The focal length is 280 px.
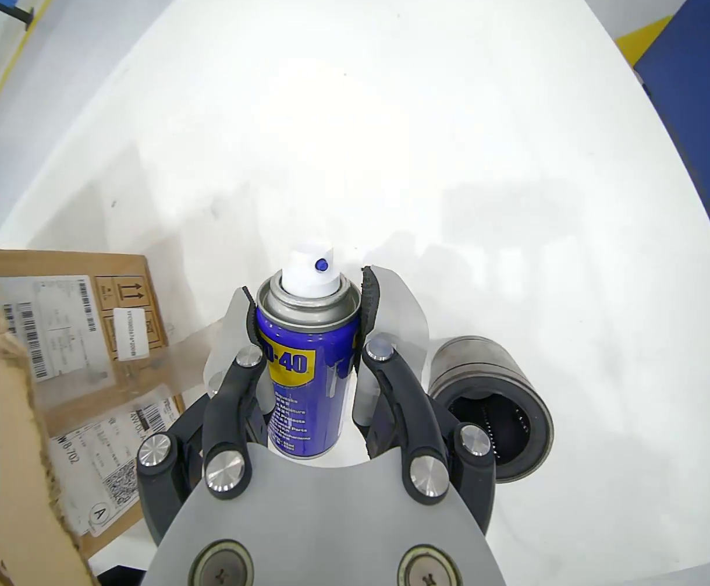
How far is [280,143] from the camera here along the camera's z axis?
222 millimetres

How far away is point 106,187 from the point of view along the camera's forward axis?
293 millimetres

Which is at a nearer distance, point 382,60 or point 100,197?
point 382,60

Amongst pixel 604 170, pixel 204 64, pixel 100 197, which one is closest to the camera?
pixel 604 170

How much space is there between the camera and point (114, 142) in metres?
0.283

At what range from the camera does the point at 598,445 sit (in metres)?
0.171

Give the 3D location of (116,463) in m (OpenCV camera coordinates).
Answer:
(-0.204, 0.145, 0.216)

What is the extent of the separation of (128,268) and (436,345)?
300 mm

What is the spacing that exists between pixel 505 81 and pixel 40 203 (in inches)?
22.18

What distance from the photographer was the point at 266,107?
0.732 feet

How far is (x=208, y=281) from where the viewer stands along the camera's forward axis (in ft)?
0.841

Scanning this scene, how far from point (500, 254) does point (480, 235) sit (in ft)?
0.056

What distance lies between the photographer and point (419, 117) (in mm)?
189

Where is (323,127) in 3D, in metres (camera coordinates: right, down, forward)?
(-0.028, -0.126, 0.210)

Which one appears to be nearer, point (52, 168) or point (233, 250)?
point (233, 250)

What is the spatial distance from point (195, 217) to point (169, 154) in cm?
7.4

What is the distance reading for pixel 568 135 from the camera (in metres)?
0.164
